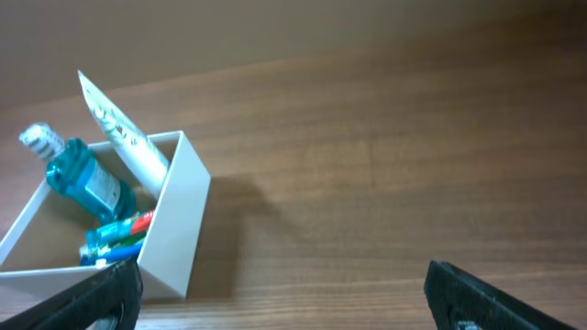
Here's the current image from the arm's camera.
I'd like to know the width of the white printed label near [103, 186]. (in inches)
2.0 in or so.

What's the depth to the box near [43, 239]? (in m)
It's 0.365 m away.

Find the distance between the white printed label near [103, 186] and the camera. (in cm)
The white printed label near [103, 186] sits about 39.4 cm away.

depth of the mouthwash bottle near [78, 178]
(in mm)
Estimated at 360 mm.

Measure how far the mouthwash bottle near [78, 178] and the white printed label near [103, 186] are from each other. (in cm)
The distance is about 3.8 cm.

